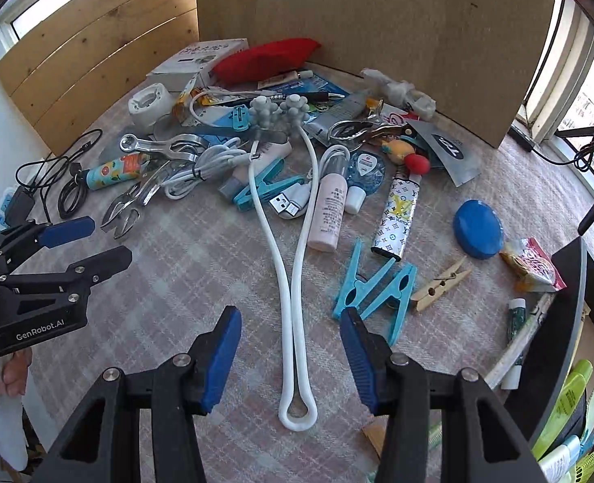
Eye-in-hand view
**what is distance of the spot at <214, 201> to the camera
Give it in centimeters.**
19.7 cm from the camera.

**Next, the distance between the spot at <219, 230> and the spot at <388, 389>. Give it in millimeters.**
Looks like 159 mm.

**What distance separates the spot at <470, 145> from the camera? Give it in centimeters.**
Approximately 21.2 cm.

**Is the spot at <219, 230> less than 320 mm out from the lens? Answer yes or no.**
Yes

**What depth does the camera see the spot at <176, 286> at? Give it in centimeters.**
Somewhere near 16.8 cm.

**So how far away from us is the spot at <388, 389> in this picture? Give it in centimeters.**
I'd say 6.5 cm.

